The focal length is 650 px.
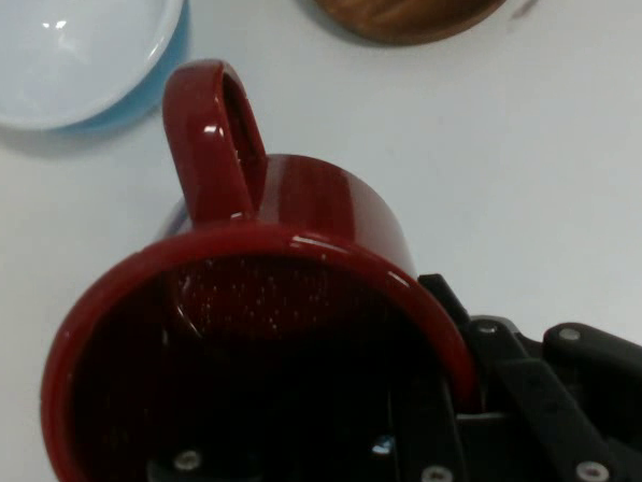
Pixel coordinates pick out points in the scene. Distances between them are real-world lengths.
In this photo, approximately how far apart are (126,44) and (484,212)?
232mm

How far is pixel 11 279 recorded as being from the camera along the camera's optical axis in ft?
1.247

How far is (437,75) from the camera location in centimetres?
36.4

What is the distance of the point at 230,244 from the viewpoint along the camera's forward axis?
0.125 m

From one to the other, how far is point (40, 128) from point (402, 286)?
28.9 centimetres

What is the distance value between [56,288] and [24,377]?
2.03 inches

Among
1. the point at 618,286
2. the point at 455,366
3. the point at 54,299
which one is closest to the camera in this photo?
the point at 455,366

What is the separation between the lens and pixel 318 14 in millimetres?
382

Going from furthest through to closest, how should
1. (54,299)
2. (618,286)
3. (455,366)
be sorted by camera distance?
1. (54,299)
2. (618,286)
3. (455,366)

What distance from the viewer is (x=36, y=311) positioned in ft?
1.227

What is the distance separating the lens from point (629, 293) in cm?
32.6

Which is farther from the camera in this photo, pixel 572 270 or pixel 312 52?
pixel 312 52

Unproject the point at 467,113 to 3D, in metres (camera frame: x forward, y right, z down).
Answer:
(0.356, 0.080, -0.070)

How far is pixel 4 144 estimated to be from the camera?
0.398 metres

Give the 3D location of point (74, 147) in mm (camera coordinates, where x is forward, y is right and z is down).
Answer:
(391, -147, -56)

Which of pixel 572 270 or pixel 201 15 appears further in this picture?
pixel 201 15

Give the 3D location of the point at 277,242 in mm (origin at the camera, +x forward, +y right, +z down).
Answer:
(125, -8, 0)

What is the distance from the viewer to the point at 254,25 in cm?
38.9

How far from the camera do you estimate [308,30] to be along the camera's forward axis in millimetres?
382

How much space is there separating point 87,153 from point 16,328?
10.9 centimetres

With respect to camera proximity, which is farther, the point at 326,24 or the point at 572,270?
the point at 326,24

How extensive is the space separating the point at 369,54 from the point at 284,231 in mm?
270

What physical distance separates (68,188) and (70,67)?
74 millimetres
